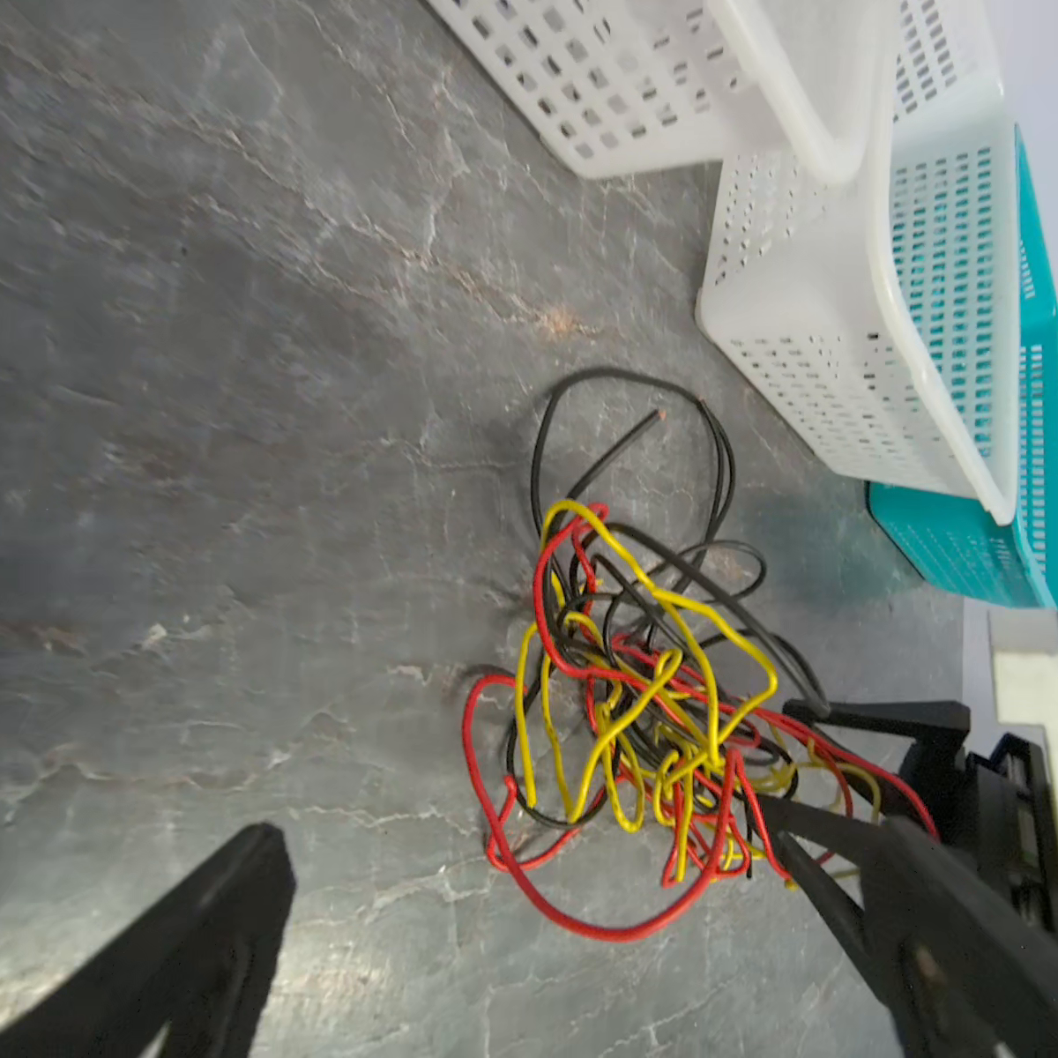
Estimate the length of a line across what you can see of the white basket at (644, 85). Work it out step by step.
Actual span: about 13.1 cm
Edges: (503, 91), (875, 91)
Span in the image = 875 - 503 = 372 px
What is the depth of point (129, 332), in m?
0.14
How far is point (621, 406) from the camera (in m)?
0.27
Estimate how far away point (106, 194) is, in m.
0.14
